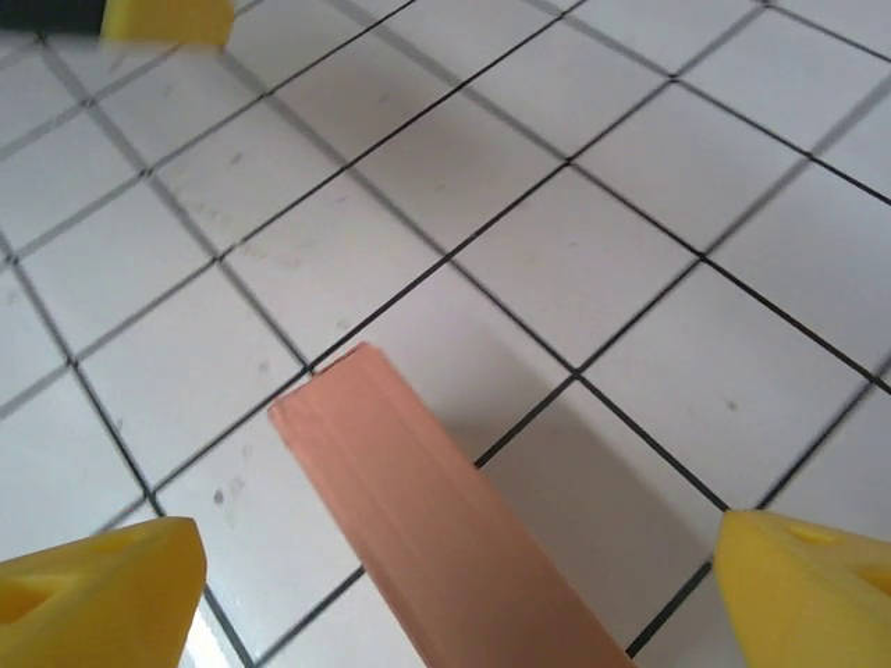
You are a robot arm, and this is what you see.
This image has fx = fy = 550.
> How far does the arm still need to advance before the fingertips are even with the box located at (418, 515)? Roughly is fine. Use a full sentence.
Along the tool axis, the box located at (418, 515) sits beyond the tool tip by 5 centimetres.
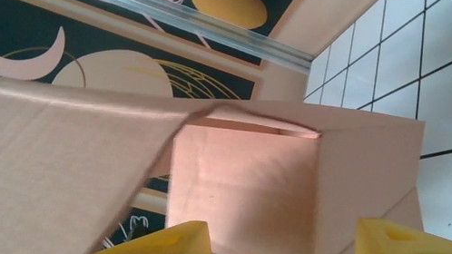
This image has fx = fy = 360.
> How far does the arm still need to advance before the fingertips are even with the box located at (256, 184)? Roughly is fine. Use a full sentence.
Along the tool axis, the box located at (256, 184) sits beyond the tool tip by 2 centimetres.
